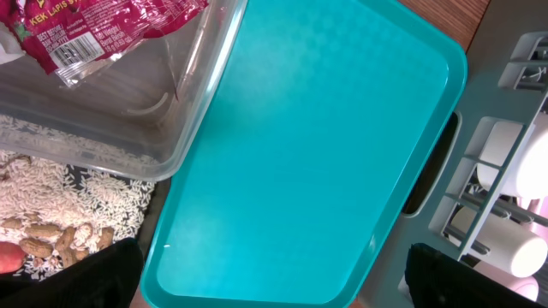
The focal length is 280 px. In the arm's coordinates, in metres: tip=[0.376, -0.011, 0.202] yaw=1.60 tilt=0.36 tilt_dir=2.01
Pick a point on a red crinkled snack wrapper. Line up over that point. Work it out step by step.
Red crinkled snack wrapper: at (69, 31)
Where the gripper would land: (207, 127)
Offset right in the picture ~ -0.096 m
Offset up in the picture ~ 0.083 m
Picture right, in the arm's axes = (cos(yaw), sin(yaw)) = (cos(1.60), sin(1.60)) = (-0.029, 1.000)
Picture up, in the arm's axes = (-sin(yaw), cos(yaw)) = (-1.000, -0.029)
Move = offset right * picture right + offset up * picture up = -0.096 * (-0.029, 1.000) + 0.083 * (-1.000, -0.029) = (-0.080, -0.098) m
Target = tip + move = (0.376, -0.011) + (-0.080, -0.098) = (0.296, -0.109) m
Length of the move = sqrt((-0.080)**2 + (-0.098)**2) = 0.127 m
Lined up to begin with (within 0.02 m)? 0.127 >= 0.02, so no
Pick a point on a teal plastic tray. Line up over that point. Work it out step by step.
Teal plastic tray: at (341, 85)
Where the gripper would land: (207, 127)
Offset right in the picture ~ 0.149 m
Offset up in the picture ~ 0.039 m
Picture right, in the arm's axes = (cos(yaw), sin(yaw)) = (cos(1.60), sin(1.60)) = (-0.029, 1.000)
Picture up, in the arm's axes = (-sin(yaw), cos(yaw)) = (-1.000, -0.029)
Move = offset right * picture right + offset up * picture up = 0.149 * (-0.029, 1.000) + 0.039 * (-1.000, -0.029) = (-0.043, 0.148) m
Target = tip + move = (0.376, -0.011) + (-0.043, 0.148) = (0.333, 0.137) m
Length of the move = sqrt((-0.043)**2 + 0.148**2) = 0.154 m
Lined up to begin with (within 0.02 m)? 0.154 >= 0.02, so no
